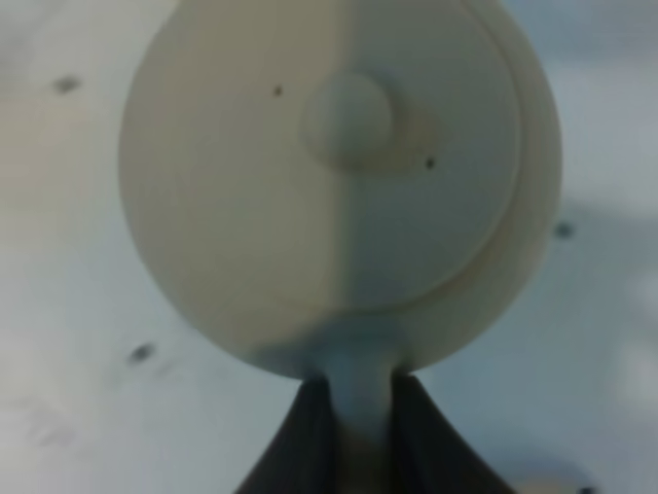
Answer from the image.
Question: quick check: the spot at pixel (591,359) or the spot at pixel (343,450) closer to cam? Reply in plain English.
Answer: The spot at pixel (343,450), I think.

Question: Which object lies further away from the lens, the spot at pixel (398,444) or the spot at pixel (565,144)? Reply in plain English.
Answer: Probably the spot at pixel (565,144).

Question: Not the pixel distance, the real one: how far is the spot at pixel (232,376) from the spot at pixel (591,359)? Reply in plain English.
Answer: approx 14.4 centimeters

Question: With the spot at pixel (23,352) as zero, what's the depth of the spot at pixel (631,448)? Reply in plain English.
Answer: I'd say 4.7 centimeters.

